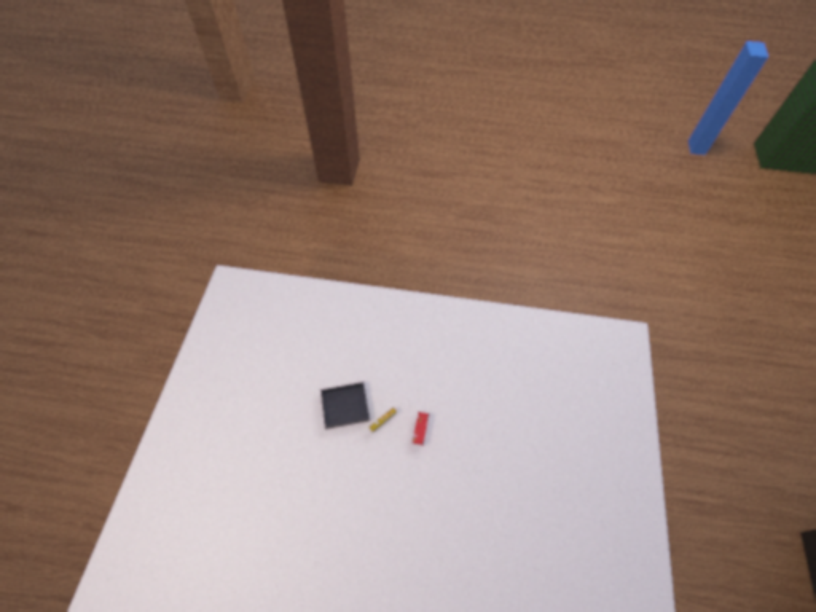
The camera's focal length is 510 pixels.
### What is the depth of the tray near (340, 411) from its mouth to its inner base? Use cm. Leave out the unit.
1

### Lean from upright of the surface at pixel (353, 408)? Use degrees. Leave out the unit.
89

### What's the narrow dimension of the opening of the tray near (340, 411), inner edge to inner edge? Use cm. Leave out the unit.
7

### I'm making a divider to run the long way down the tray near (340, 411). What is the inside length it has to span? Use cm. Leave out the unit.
8

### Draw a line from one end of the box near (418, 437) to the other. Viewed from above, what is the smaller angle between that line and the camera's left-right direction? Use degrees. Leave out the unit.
78

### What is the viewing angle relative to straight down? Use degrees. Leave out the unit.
31

